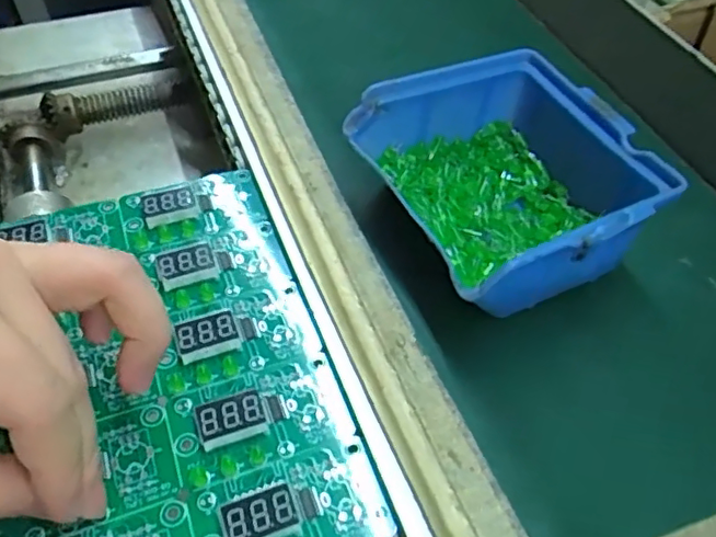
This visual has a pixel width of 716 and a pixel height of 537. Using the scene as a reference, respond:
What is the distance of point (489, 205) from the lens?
0.281 m

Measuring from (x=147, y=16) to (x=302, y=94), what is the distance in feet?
1.139

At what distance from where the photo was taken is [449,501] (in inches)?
8.06

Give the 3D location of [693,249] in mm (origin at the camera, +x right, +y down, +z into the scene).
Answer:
(146, -8, 280)

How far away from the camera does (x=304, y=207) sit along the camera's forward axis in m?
0.284

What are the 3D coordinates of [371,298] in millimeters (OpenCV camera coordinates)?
(5, 12, 251)

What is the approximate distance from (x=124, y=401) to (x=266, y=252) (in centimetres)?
8.7

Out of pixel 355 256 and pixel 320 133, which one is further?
pixel 320 133

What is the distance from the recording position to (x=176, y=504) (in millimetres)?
215

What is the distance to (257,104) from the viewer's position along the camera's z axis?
0.331m

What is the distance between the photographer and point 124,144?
48.9 cm

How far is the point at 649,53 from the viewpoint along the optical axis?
321mm

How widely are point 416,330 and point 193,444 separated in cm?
9.1

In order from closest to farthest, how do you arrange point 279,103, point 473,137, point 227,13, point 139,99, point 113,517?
1. point 113,517
2. point 473,137
3. point 279,103
4. point 227,13
5. point 139,99

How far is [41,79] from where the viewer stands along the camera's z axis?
18.79 inches

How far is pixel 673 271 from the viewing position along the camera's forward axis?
0.890 feet

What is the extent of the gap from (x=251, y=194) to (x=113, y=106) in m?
0.213

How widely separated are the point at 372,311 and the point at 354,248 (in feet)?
0.105

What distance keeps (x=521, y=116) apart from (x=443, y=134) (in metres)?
0.037

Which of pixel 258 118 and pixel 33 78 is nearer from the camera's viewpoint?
pixel 258 118

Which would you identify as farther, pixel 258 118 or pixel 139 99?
pixel 139 99

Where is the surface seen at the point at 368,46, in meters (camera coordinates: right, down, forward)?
(0.006, -0.133, 0.386)

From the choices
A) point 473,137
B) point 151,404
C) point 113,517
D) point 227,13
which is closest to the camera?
point 113,517
